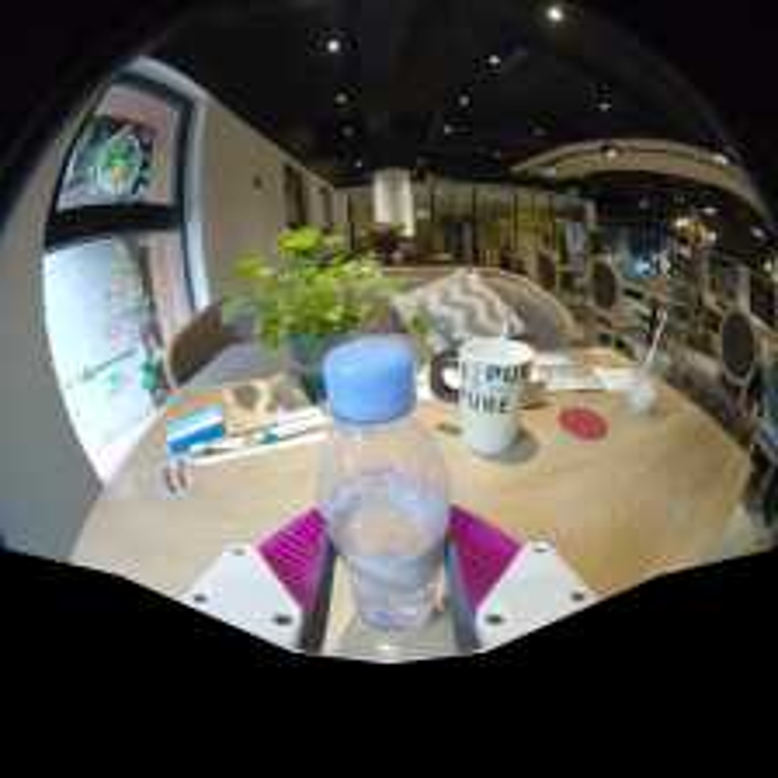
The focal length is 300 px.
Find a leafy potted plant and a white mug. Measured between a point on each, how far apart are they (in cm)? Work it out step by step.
Leafy potted plant: pixel (314, 300), depth ≈ 46.6 cm
White mug: pixel (494, 394), depth ≈ 32.9 cm
Gap across the image ≈ 28.3 cm
Depth gap = 46.6 - 32.9 = 13.7 cm
Distance = sqrt(gap across the image^2 + depth gap^2) = sqrt(28.3^2 + 13.7^2) = 31.4 cm
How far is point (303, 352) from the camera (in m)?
0.517
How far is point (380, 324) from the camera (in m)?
1.505
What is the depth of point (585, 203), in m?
4.737
